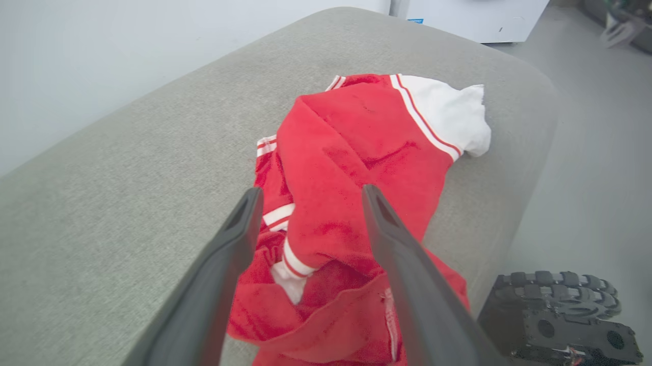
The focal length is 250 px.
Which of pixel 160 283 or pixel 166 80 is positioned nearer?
pixel 160 283

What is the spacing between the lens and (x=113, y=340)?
0.176m

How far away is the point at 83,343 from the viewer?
17.4cm

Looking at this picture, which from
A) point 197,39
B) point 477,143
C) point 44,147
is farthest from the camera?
point 197,39

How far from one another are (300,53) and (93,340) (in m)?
0.432

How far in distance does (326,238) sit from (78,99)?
0.566 meters

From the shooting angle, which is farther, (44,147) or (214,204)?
(44,147)

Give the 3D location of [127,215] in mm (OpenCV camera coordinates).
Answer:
(-190, 38, 236)

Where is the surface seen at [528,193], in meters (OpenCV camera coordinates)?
(0.212, 0.019, 0.253)

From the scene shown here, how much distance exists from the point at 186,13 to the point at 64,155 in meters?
0.379

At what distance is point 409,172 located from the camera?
0.240 m

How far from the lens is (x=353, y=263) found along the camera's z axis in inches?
6.19

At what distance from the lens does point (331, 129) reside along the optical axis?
0.216 m

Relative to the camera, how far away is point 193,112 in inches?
13.05

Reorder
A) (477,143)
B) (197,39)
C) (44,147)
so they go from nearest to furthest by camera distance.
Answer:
(477,143) → (44,147) → (197,39)

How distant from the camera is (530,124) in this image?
309mm

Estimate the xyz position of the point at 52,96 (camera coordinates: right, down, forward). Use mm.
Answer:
(-476, -139, 412)

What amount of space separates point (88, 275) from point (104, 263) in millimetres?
15

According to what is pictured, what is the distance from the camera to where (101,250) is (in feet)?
0.709

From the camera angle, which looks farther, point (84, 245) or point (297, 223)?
point (84, 245)

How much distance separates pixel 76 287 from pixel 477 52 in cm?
60.0

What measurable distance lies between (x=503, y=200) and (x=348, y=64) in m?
0.283

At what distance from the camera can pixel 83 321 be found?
18.3 cm
